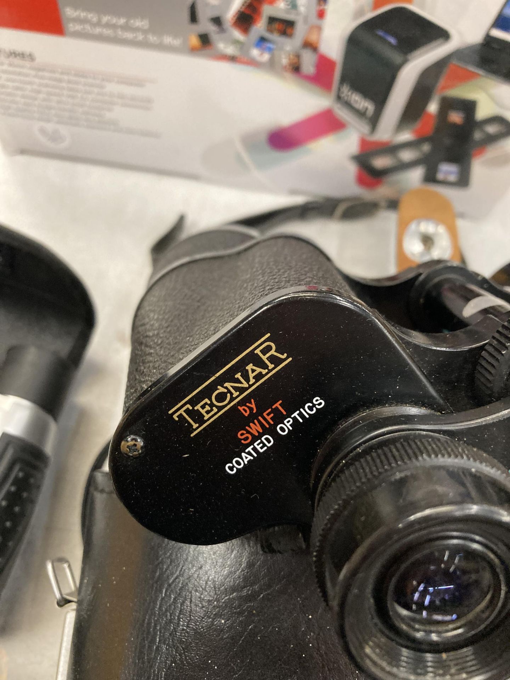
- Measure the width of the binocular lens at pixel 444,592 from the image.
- 2.0 centimeters.
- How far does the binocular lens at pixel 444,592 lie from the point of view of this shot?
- 15.0 centimeters.
